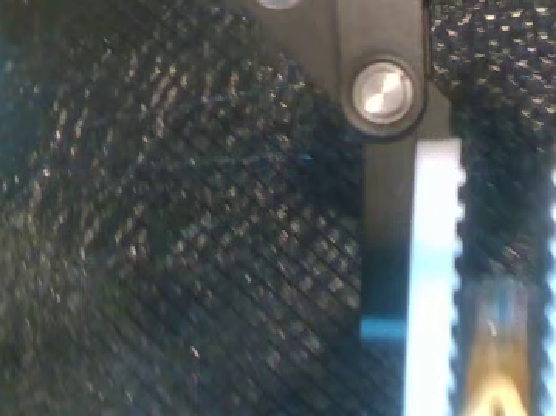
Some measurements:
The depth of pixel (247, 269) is 45 centimetres.
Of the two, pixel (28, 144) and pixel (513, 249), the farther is pixel (28, 144).
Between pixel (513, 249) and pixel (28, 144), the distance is 25 centimetres.
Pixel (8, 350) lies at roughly 47 centimetres from the camera.
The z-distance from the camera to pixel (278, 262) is 45 centimetres.
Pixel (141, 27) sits 50 centimetres from the camera.
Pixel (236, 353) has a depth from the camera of 44 centimetres.
